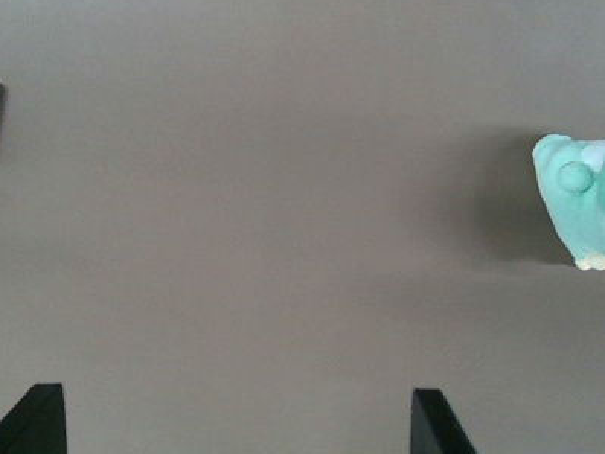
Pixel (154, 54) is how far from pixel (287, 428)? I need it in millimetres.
distance from pixel (287, 428) to pixel (154, 54) is roughly 417 millimetres
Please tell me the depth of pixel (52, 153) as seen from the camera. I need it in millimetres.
The z-distance from the camera to pixel (52, 153) is 577 millimetres.
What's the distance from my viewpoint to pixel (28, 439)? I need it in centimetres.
Along the camera's viewing axis, pixel (28, 439) is 12.9 centimetres out.
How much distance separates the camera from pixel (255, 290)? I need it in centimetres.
Pixel (255, 290) has a depth from the camera of 61.1 centimetres.
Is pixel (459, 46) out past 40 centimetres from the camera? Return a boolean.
true
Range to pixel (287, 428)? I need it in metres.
The distance from the camera to pixel (287, 428) is 0.654 metres.
